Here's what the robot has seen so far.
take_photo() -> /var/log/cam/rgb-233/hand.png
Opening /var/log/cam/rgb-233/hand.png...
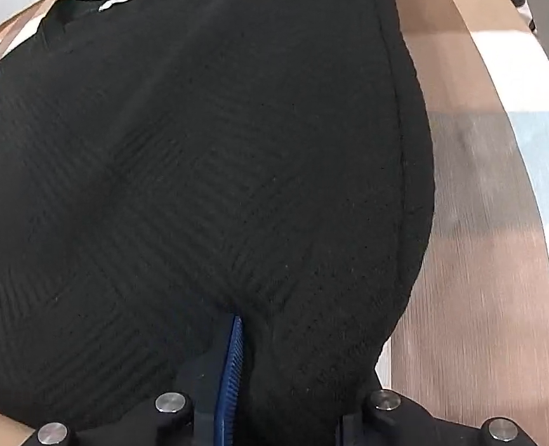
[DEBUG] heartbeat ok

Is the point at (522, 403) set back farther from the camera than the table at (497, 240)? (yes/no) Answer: No.
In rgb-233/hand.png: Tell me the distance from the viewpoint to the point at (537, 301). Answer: Roughly 5.4in.
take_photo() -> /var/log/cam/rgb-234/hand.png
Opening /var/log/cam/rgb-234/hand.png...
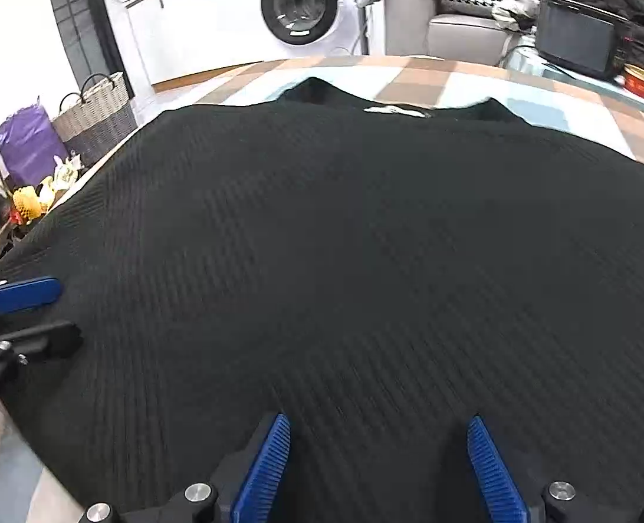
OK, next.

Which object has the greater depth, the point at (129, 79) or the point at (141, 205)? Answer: The point at (129, 79).
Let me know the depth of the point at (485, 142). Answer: Roughly 9.7in.
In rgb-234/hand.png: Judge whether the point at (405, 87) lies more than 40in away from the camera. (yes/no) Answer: No.
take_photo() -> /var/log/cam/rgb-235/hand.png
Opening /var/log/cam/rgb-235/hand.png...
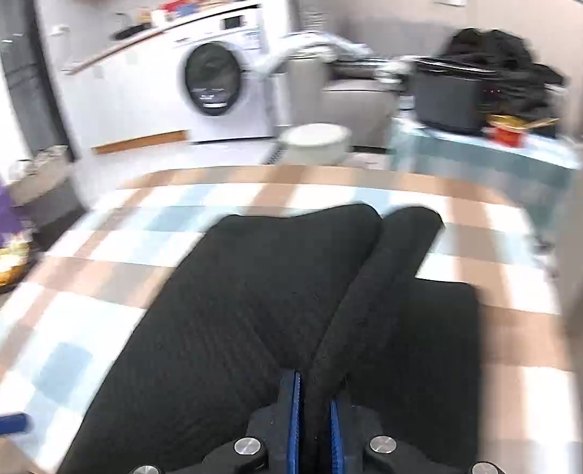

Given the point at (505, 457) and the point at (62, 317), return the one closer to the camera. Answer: The point at (505, 457).
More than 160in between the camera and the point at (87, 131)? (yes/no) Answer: No.
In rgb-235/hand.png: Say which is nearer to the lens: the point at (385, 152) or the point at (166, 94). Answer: The point at (385, 152).
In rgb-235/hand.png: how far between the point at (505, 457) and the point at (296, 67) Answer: Roughly 73.0in.
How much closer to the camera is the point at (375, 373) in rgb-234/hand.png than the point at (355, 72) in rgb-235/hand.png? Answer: 63.2in.
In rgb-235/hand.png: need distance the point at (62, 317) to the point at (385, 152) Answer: Roughly 68.9in.
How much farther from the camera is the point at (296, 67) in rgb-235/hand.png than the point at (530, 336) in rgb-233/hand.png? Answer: 60.0in.
